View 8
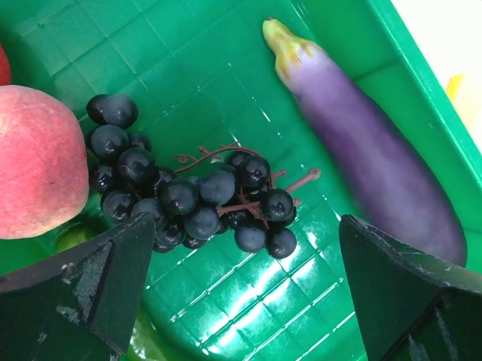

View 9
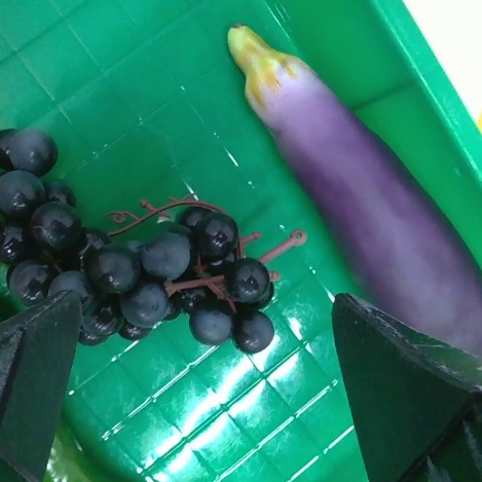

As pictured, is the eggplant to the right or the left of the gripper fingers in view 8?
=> right
